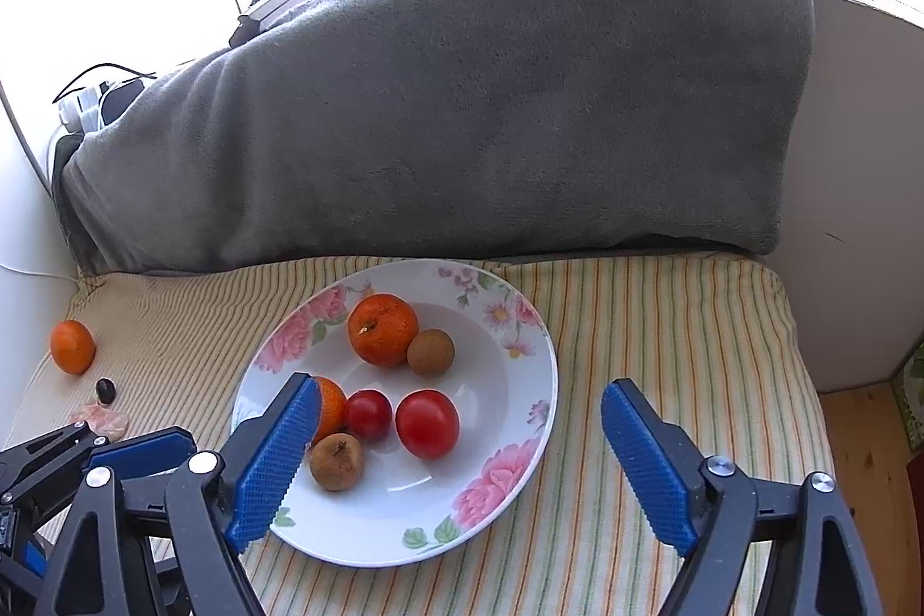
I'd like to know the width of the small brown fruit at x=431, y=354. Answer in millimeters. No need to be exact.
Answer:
26
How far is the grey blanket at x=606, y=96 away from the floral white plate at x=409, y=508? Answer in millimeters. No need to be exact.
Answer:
219
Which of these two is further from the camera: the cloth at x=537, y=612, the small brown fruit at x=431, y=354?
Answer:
small brown fruit
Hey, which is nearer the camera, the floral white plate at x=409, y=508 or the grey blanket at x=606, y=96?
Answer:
floral white plate
